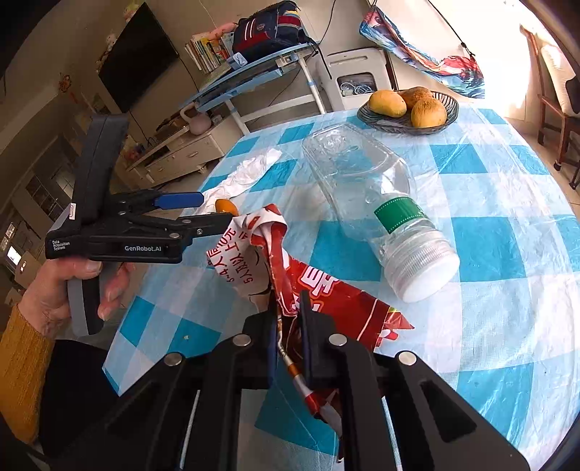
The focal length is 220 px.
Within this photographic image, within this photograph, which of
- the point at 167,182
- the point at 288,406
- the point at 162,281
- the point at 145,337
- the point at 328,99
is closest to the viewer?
the point at 288,406

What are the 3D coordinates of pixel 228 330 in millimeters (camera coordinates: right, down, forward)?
(-47, 68, 158)

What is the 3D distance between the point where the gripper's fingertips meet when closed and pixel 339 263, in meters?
0.051

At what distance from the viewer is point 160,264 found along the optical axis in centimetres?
25.8

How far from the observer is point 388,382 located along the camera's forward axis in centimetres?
6.2

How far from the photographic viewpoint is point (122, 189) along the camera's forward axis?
130.90 inches

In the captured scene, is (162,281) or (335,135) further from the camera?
(162,281)

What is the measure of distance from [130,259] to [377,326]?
15.6cm

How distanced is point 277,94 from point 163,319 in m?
1.564

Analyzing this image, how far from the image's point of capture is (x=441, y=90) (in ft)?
2.376

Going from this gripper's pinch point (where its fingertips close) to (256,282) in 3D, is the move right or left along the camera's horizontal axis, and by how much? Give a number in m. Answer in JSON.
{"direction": "left", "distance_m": 0.021}

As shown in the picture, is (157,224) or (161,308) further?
(161,308)

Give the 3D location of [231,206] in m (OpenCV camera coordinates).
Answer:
(-0.066, -0.041, 0.244)

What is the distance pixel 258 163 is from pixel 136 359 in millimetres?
283

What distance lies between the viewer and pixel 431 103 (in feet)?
0.628

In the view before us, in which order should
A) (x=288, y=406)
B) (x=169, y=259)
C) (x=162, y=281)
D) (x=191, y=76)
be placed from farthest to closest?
1. (x=191, y=76)
2. (x=162, y=281)
3. (x=169, y=259)
4. (x=288, y=406)

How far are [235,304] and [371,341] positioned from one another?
0.369 ft

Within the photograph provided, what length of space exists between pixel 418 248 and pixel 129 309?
1.020 feet

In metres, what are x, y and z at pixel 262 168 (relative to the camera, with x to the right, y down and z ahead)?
(-0.036, -0.098, 0.281)

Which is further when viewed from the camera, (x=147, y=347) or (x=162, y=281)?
(x=162, y=281)

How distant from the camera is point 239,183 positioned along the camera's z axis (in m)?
0.280

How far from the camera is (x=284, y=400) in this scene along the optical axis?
0.110 meters

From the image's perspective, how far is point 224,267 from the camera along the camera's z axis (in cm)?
12.9

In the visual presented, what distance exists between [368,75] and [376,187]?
3.785 ft

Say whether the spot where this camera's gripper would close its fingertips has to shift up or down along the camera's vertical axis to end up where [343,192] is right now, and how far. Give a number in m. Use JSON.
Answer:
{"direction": "up", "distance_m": 0.067}

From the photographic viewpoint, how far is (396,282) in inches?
3.95

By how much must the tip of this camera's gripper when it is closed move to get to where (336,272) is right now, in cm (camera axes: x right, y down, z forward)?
(3.2, -1.5, 2.6)
